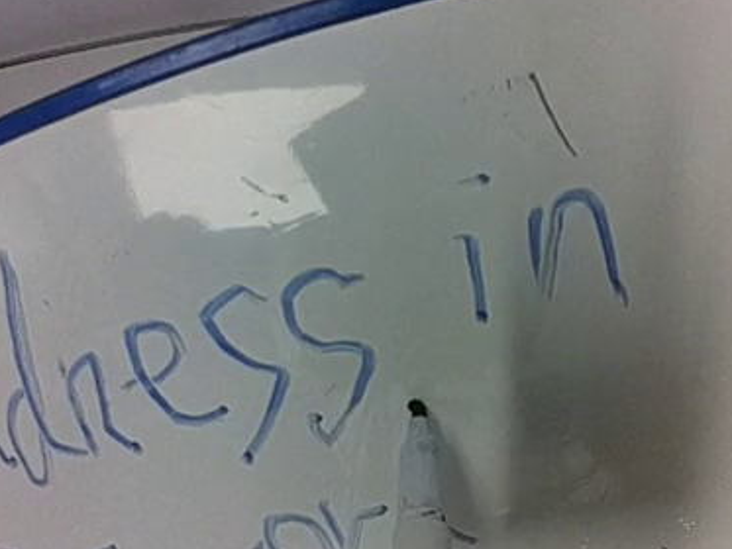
Question: Is pixel <432, 544> farther from the camera than pixel <212, 351>? Yes or no?
Answer: No.

Question: Is pixel <126, 524> farther from the camera than the whiteboard seen at <727, 210>? Yes or no?
Answer: Yes.

Question: Is pixel <554, 495> farther from the camera than the white marker seen at <424, 502>? Yes or no?
Answer: Yes.

Question: Is pixel <277, 330> farther from the camera than pixel <28, 540>? Yes or no?
Answer: No.

Question: what is distance of pixel <281, 181> to the camera
[centimeters] Digits only.
Answer: 13

Question: Say how far the white marker seen at <424, 502> is from the whiteboard seen at <727, 210>. [centimeters] Digits only.
Answer: 9

